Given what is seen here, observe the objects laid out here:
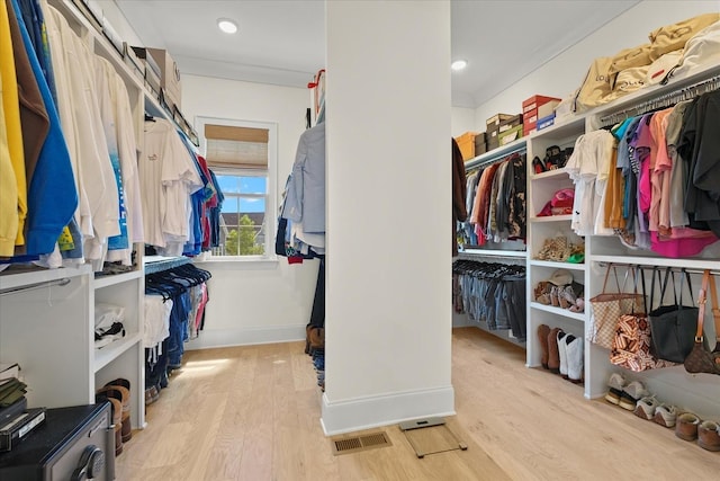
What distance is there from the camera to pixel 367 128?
69.9 inches

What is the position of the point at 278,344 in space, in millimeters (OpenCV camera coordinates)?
(-821, 1042, 3303)

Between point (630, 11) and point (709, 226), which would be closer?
point (709, 226)

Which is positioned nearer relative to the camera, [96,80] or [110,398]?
[96,80]

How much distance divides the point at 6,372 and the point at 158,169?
114 centimetres

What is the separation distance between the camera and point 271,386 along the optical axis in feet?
7.52

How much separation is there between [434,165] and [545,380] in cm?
180

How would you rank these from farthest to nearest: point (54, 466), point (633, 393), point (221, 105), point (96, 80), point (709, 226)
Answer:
point (221, 105) > point (633, 393) > point (709, 226) > point (96, 80) > point (54, 466)

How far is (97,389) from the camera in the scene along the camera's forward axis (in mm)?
1662

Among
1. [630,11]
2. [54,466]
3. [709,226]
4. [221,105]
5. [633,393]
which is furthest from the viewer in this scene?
[221,105]

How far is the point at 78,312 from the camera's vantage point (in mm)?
1275

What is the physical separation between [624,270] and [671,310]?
44cm

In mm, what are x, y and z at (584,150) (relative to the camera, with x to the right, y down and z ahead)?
(1395, -559, 2039)

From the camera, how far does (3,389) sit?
3.43 ft

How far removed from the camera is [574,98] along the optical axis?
7.54 feet

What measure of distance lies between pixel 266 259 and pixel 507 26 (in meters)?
3.03

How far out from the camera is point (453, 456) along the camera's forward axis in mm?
1509

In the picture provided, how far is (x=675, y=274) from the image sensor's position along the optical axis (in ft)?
6.61

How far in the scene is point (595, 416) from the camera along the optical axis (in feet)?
6.23

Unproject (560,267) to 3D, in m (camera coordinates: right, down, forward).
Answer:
(1.50, 0.20, 2.46)

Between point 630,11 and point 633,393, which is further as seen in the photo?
point 630,11

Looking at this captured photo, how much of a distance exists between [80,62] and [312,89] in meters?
1.66

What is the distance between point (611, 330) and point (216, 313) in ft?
10.5
